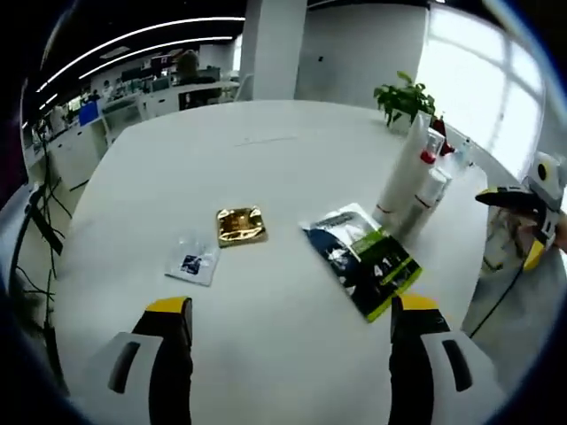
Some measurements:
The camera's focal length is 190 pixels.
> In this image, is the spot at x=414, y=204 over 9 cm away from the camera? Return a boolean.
true
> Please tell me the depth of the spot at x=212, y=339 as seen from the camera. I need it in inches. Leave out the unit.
5.6
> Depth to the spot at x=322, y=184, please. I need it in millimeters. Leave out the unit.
345
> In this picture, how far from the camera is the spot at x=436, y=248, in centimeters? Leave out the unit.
25.4
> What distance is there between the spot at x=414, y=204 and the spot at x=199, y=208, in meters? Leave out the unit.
0.312
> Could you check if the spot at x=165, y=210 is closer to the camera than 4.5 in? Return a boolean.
false
